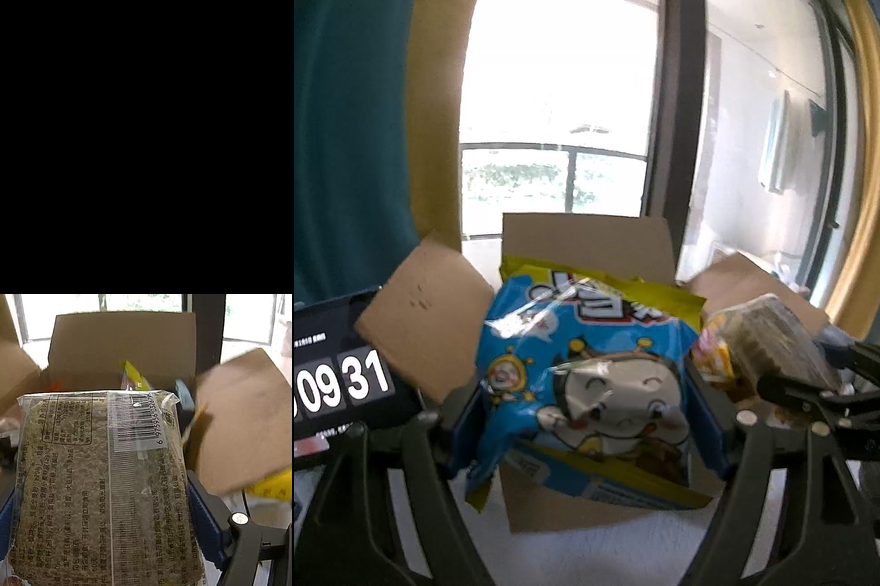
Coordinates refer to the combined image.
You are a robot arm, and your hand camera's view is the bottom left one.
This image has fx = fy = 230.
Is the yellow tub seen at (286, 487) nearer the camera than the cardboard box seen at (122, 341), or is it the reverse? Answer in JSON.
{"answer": "yellow tub"}
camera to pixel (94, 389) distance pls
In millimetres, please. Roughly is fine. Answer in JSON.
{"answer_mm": 382}
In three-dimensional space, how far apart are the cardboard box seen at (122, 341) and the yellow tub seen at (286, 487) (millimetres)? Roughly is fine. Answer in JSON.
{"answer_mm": 344}
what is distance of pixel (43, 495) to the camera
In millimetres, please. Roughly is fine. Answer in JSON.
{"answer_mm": 89}
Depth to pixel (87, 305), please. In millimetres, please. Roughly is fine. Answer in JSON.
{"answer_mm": 1541}
